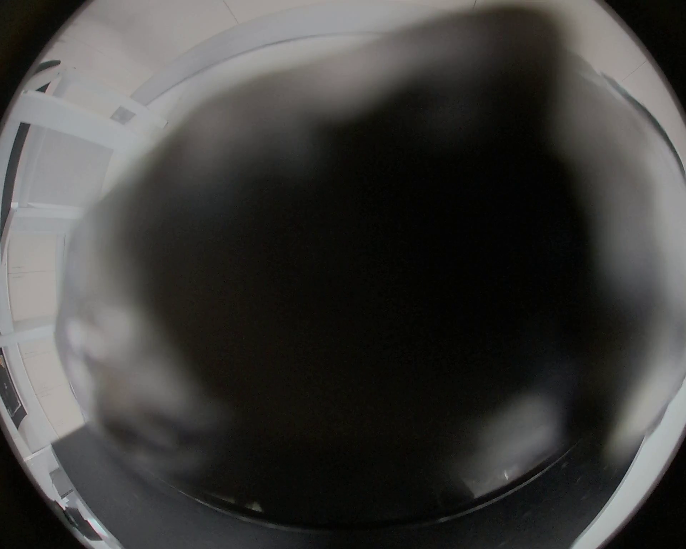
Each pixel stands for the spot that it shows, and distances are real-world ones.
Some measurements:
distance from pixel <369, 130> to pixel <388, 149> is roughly 0.9 cm
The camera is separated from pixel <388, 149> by 5.0 cm.
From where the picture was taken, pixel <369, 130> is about 4.9 cm away.
